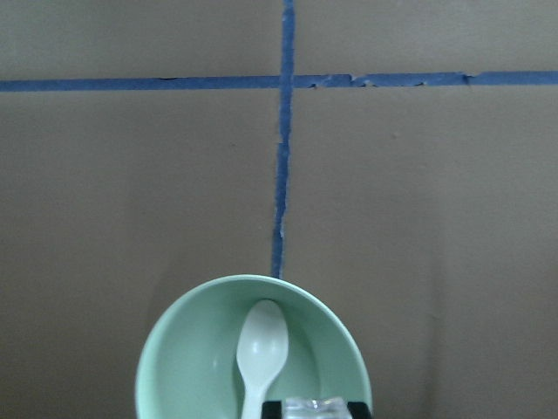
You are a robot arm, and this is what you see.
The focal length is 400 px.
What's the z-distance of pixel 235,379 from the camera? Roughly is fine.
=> Pixel 235,379 sits about 28 cm away.
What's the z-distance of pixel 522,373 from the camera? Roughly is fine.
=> Pixel 522,373 sits about 26 cm away.
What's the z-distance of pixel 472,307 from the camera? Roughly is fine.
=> Pixel 472,307 sits about 27 cm away.
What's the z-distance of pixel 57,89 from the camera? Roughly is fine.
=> Pixel 57,89 sits about 34 cm away.
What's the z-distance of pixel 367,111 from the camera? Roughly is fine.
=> Pixel 367,111 sits about 29 cm away.
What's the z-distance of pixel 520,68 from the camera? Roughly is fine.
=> Pixel 520,68 sits about 28 cm away.
